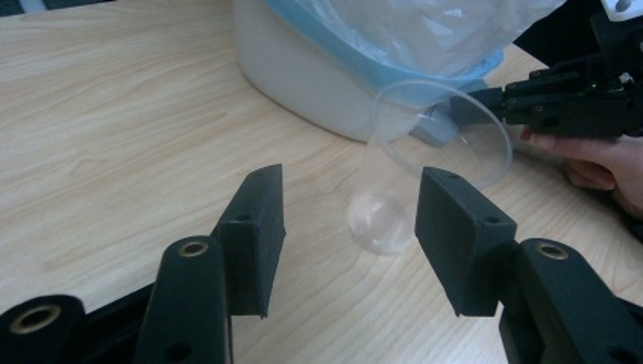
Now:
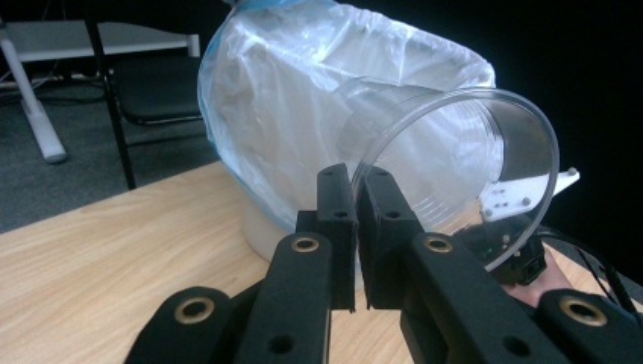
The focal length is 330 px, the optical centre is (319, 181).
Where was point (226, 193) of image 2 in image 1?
[219, 21]
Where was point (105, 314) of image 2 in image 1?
[43, 135]
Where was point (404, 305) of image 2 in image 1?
on the gripper
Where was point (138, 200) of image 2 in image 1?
[100, 16]
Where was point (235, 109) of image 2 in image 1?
out of view
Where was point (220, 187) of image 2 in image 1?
[212, 14]
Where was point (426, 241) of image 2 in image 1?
on the gripper
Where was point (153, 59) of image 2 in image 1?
out of view
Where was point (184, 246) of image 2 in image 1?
[158, 71]
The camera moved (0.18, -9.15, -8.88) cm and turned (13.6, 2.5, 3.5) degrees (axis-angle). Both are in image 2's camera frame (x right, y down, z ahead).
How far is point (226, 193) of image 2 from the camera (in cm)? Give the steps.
Same point in image 1: (219, 21)
Lens distortion: small
With the camera's turn undone = (219, 21) rotated by (-13.6, -2.5, -3.5) degrees = (205, 114)
Shift in y = 114 − 193 = -79 px
Pixels from centre = 114 − 181 = -67 px
Depth = (focal length × move down − pixels from centre × move ahead) ÷ shift = (330 × (-9.15) − (-67) × (-8.88)) ÷ (-79) = (-3019.5 − 594.96) ÷ (-79) = -3614.46 ÷ (-79) = 45.8 cm
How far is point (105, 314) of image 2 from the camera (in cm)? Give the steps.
Same point in image 1: (43, 135)
Lens distortion: small
With the camera's turn undone = (43, 135) rotated by (-13.6, -2.5, -3.5) degrees = (17, 232)
Shift in x = 17 − 105 = -88 px
Pixels from centre = 17 − 319 = -302 px
Depth = (focal length × move right − pixels from centre × move ahead) ÷ shift = (330 × 0.18 − (-302) × (-8.88)) ÷ (-88) = (59.4 − 2681.76) ÷ (-88) = -2622.36 ÷ (-88) = 29.8 cm
